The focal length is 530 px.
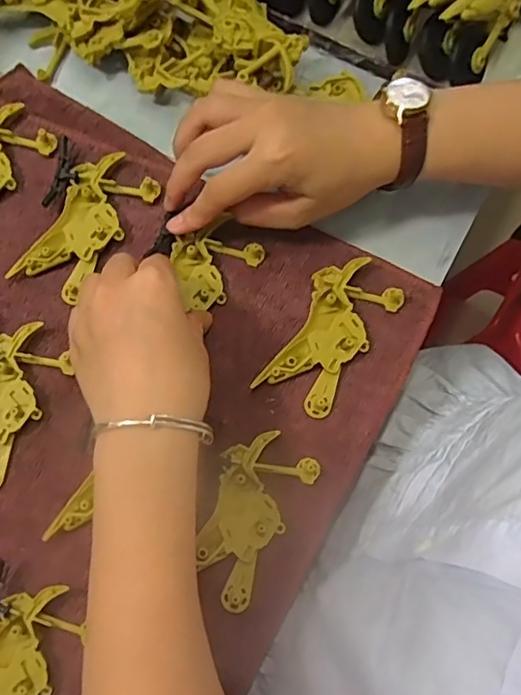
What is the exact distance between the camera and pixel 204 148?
31.8 centimetres

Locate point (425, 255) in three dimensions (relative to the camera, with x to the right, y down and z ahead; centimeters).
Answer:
(10.7, -5.8, 37.8)

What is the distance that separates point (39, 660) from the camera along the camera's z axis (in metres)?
0.259

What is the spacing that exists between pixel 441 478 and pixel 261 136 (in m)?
0.215

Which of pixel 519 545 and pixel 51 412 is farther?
pixel 51 412

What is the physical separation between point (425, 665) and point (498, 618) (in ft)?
0.108

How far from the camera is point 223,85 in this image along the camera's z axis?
0.330m

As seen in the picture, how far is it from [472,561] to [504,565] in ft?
0.041

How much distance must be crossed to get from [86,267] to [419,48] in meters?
0.271

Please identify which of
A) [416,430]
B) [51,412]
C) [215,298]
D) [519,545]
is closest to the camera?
[519,545]

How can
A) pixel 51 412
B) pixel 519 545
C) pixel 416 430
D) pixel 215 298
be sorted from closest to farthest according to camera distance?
pixel 519 545 < pixel 51 412 < pixel 215 298 < pixel 416 430

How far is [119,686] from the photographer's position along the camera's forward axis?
7.77 inches

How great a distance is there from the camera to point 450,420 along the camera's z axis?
370 millimetres

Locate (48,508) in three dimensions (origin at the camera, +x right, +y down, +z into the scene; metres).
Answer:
(-0.125, 0.095, 0.294)

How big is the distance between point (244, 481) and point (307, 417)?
0.181 ft

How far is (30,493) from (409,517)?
0.221 m

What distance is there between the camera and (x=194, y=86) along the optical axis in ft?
1.253

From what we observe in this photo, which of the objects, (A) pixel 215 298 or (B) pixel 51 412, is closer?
(B) pixel 51 412

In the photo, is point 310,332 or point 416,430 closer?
point 310,332

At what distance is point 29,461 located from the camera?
0.984 ft

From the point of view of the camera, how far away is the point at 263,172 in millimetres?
307

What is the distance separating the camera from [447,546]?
0.234 metres

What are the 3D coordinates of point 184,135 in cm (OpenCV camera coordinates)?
(-4.5, -11.8, 32.1)
